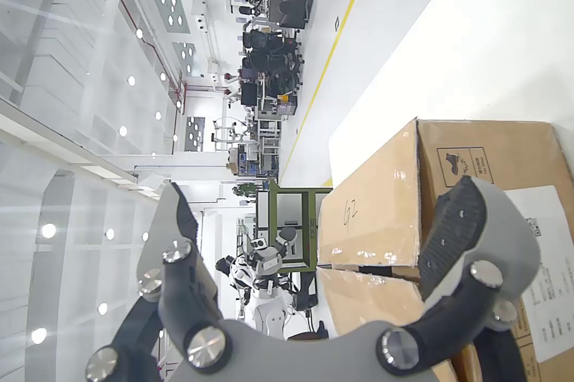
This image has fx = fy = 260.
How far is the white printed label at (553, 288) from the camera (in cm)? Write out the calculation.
Real span ≈ 13.7 cm
Edges: (532, 187), (567, 350)
Apparent span = √((567 - 532)² + (350 - 187)²) = 167 px
Distance = focal length × real span / apparent span = 260 × 13.7 / 167 = 21.3 cm
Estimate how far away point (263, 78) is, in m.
4.90
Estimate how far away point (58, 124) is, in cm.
368.2
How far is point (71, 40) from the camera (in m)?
3.75
